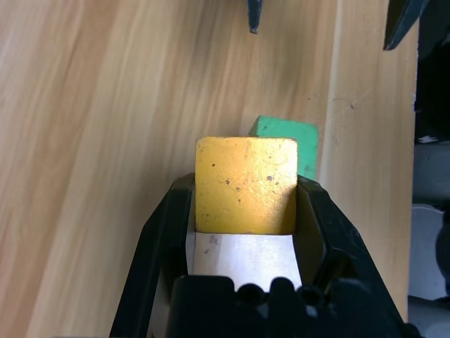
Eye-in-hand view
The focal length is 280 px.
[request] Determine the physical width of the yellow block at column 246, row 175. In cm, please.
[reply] roughly 3.9 cm
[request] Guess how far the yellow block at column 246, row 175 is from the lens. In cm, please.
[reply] roughly 10.8 cm
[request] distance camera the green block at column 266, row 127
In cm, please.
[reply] roughly 18.0 cm
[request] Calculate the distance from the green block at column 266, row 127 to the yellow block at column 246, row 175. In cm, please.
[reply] roughly 8.0 cm
